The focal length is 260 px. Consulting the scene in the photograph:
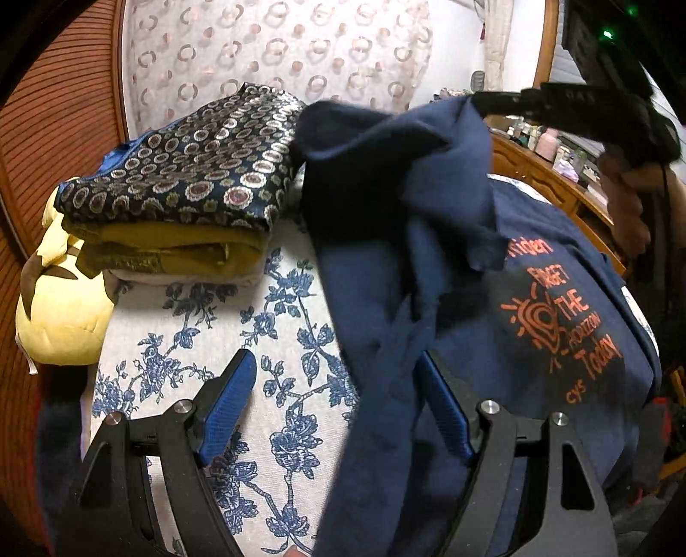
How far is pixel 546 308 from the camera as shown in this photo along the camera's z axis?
0.585 ft

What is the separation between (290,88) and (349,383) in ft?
6.59

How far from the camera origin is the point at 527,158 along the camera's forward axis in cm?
104.6

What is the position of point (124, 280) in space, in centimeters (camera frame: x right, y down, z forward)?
(-16.5, -0.5, 15.8)

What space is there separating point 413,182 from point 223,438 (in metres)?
0.17

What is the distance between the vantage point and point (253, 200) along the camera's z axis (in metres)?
0.13

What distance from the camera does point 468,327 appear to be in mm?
163

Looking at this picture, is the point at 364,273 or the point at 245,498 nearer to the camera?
the point at 245,498

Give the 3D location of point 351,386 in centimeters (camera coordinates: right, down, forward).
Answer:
(0.8, 5.2, 13.3)

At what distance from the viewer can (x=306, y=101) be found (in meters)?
1.57

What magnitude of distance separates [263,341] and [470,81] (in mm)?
2615

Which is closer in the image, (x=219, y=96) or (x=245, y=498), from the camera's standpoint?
(x=245, y=498)

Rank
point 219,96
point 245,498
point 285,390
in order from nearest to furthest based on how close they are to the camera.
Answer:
point 245,498
point 285,390
point 219,96

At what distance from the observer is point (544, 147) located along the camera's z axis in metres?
1.09

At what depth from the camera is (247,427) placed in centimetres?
11.1

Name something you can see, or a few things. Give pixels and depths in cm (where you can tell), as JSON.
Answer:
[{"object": "navy T-shirt", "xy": [535, 274], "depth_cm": 21.4}, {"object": "yellow plush toy", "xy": [59, 309]}]

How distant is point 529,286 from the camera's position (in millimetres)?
198

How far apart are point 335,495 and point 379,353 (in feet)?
0.25
